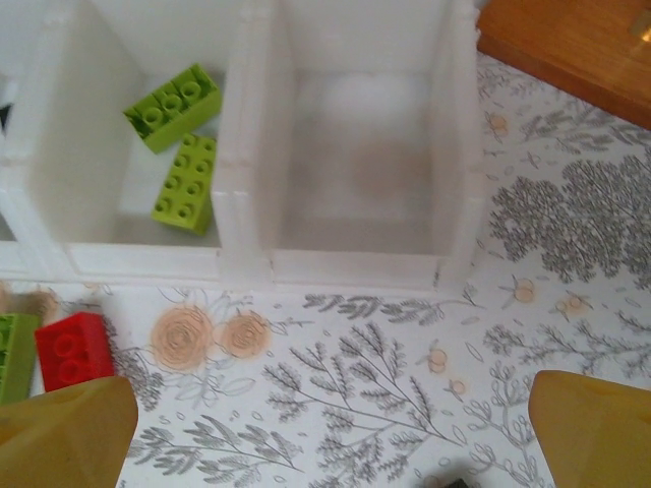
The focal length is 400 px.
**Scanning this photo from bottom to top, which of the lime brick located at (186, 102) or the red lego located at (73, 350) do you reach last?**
The lime brick.

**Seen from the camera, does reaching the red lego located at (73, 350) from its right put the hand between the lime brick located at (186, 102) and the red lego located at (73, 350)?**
Yes.

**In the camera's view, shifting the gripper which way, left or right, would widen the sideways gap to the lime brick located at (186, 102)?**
Right.

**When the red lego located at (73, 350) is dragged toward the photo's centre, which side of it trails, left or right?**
Left.

